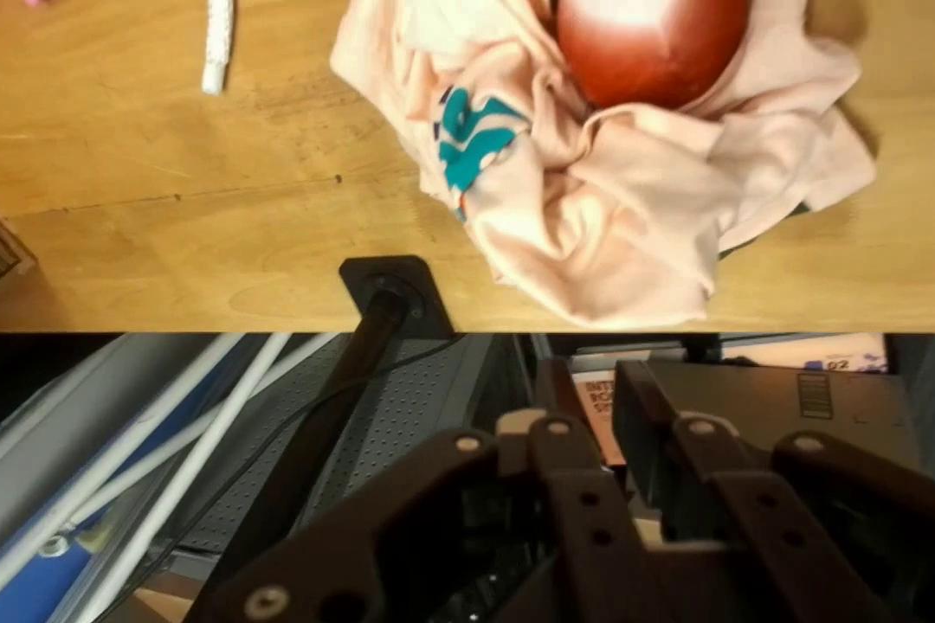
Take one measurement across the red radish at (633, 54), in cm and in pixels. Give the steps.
True size ≈ 7.2 cm
Opposite edges: (563, 54), (735, 54)
Size in pixels = 735 − 563 = 172 px
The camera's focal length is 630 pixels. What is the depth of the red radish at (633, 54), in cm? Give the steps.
Distance from the camera = focal length × true size ÷ size in pixels = 630 × 7.2 ÷ 172 = 26.4 cm
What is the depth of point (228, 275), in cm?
55.6
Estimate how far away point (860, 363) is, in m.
0.839
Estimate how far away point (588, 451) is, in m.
0.121
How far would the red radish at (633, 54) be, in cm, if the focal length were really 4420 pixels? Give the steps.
Distance from the camera = focal length × true size ÷ size in pixels = 4420 × 7.2 ÷ 172 = 185.0 cm
